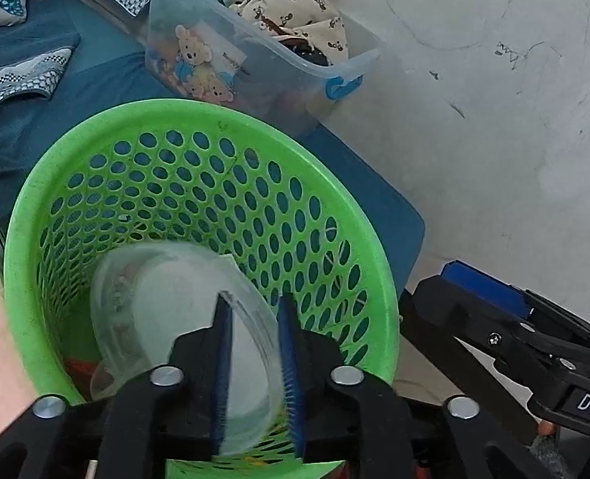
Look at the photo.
Could you figure out which of pixel (91,241) and pixel (128,54) is farther away? Answer: Pixel (128,54)
Find a green perforated basket. Give the pixel, then the depth in cm. Answer: (80,190), 22.3 cm
